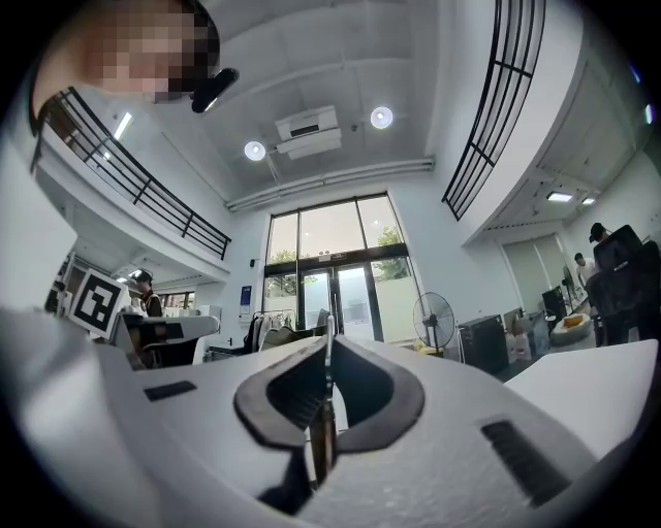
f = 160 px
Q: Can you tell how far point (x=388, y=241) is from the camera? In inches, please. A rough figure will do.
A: I'd estimate 141 in.
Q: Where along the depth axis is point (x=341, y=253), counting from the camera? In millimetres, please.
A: Its depth is about 3641 mm.
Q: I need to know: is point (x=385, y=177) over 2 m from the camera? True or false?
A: True
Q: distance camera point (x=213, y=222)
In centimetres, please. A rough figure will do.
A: About 374 cm from the camera.
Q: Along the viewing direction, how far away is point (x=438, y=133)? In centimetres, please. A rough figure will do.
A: 279 cm or so.
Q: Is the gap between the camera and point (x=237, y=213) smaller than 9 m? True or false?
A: True
